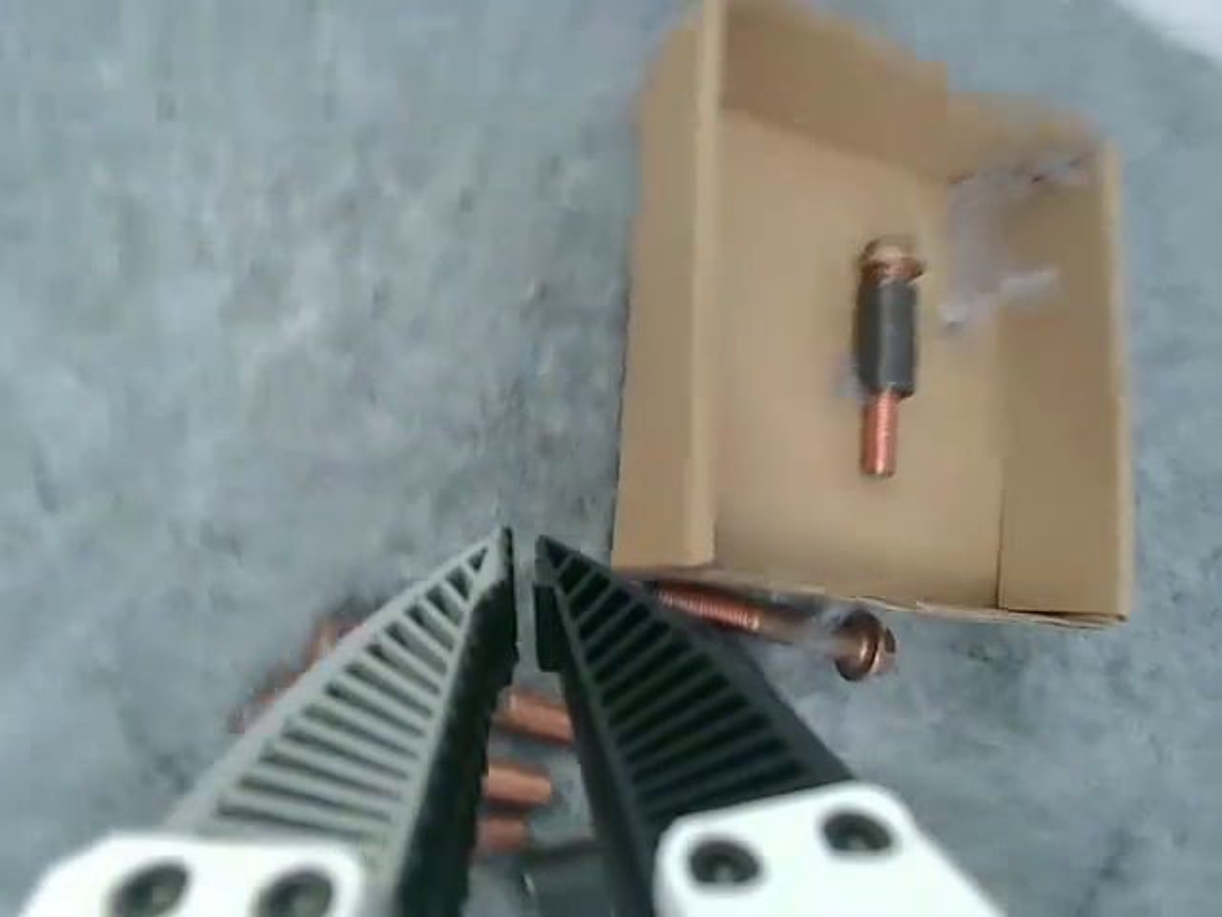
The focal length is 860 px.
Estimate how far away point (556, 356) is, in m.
0.23
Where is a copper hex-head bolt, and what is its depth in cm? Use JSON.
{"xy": [884, 335], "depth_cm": 26.2}
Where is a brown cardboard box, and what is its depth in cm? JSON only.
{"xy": [799, 142], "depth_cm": 27.6}
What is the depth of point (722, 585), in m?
0.22
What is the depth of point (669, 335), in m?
0.21
